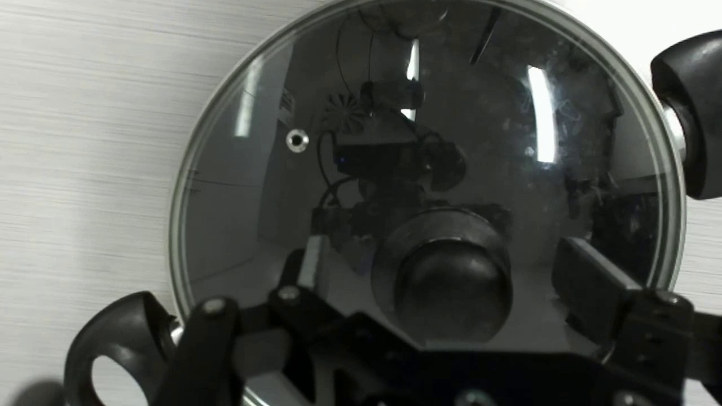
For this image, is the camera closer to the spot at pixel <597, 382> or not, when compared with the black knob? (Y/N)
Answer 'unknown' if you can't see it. Y
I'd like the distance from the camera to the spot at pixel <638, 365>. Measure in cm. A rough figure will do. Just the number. 8
